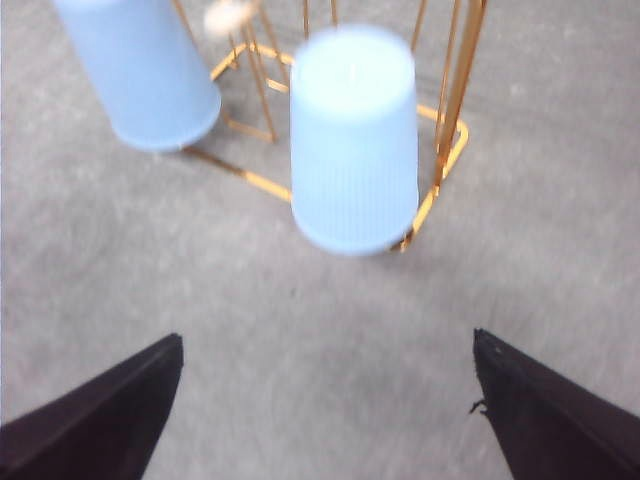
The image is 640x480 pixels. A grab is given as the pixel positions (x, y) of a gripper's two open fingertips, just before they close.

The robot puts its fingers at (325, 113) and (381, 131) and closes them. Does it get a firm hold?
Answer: No

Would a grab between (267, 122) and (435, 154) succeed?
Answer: Yes

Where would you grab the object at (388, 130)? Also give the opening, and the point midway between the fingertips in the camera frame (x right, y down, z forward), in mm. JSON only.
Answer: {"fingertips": [[270, 133], [436, 127]], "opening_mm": 82, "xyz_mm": [12, -54, 225]}

